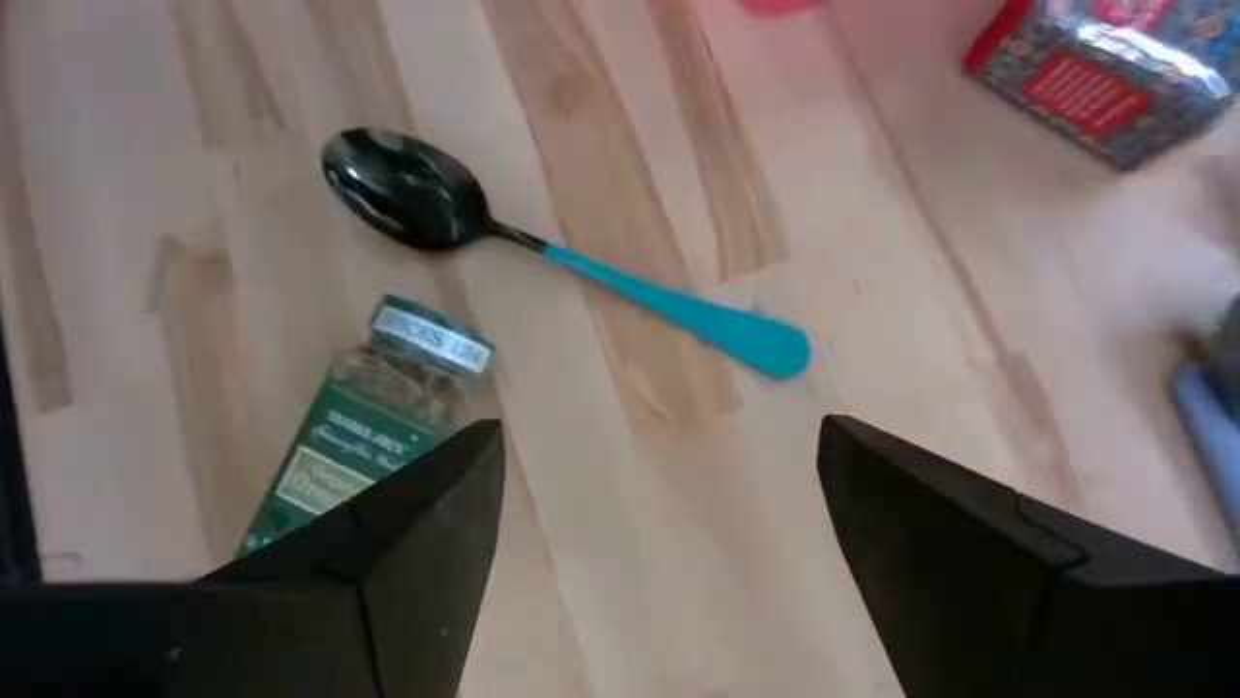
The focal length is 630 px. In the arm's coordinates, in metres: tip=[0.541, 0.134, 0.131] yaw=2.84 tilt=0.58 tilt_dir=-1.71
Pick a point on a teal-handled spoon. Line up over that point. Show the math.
Teal-handled spoon: pixel (398, 181)
Going straight down, the gripper lands at: (679, 468)
Error right in the image ≈ -0.103 m
Error up in the image ≈ 0.103 m
Image right, in the arm's axes = (cos(yaw), sin(yaw)) = (cos(2.84), sin(2.84)) = (-0.955, 0.297)
Image up, in the arm's axes = (-sin(yaw), cos(yaw)) = (-0.297, -0.955)
Move = error right × image right + error up × image up = -0.103 × (-0.955, 0.297) + 0.103 × (-0.297, -0.955) = (0.068, -0.129) m
Goal = tip + move = (0.541, 0.134) + (0.068, -0.129) = (0.609, 0.005) m
Distance to move = √(0.068² + (-0.129)²) = 0.146 m
Lined up before moving (within 0.02 m)? 0.146 ≥ 0.02, so no
